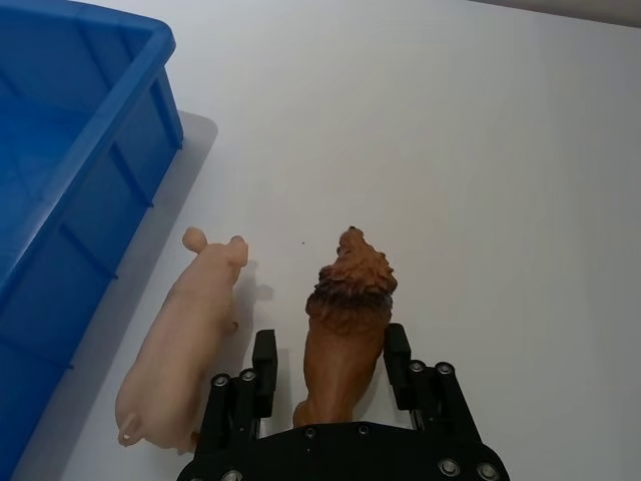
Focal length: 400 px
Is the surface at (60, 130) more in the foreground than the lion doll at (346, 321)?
no

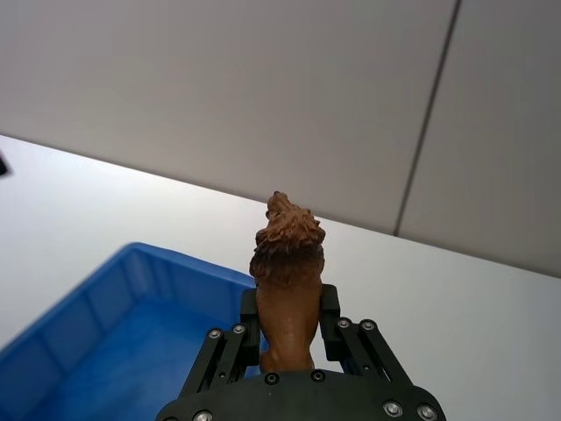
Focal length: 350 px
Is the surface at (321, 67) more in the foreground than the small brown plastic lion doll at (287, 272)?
no

